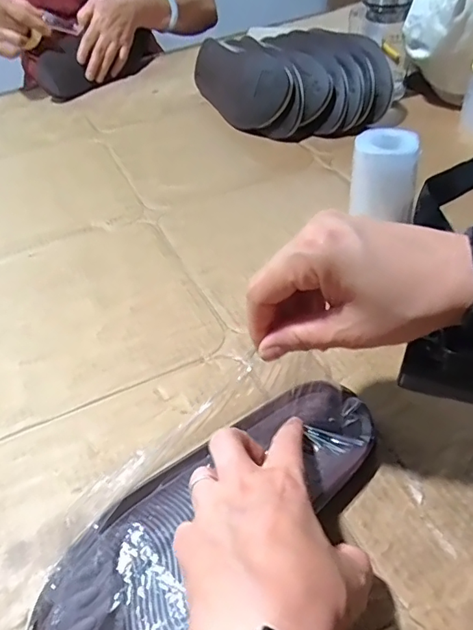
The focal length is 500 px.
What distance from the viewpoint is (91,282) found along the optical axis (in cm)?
50.5

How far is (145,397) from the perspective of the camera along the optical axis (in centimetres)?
39.3

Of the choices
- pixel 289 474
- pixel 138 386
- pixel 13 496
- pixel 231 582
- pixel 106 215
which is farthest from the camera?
pixel 106 215

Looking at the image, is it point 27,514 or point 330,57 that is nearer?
point 27,514

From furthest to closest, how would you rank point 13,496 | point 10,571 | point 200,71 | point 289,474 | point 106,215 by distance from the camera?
point 200,71 → point 106,215 → point 13,496 → point 10,571 → point 289,474

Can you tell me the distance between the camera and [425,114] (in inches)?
27.76

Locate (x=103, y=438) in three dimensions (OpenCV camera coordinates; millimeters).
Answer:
(-99, 92, 370)

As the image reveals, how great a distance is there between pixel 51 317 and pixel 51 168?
0.30 m

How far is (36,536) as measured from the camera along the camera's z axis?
320mm

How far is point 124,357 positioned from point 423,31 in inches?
22.69

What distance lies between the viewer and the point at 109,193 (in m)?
0.62

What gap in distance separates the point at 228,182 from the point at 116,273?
0.20 m

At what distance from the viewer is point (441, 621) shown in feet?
0.91

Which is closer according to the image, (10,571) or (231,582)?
(231,582)

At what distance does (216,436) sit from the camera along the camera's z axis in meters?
0.30

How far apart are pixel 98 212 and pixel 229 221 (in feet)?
0.53

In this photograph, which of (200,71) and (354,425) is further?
(200,71)

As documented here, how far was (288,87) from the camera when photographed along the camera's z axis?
66.3 centimetres

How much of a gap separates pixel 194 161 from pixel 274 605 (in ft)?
1.89

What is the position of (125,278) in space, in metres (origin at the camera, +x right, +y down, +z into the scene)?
(-0.113, -0.037, 0.505)

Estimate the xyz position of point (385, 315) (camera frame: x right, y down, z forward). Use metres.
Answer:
(0.073, 0.000, 0.243)

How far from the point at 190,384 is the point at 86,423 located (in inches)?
3.32

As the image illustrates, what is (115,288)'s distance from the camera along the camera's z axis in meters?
0.49
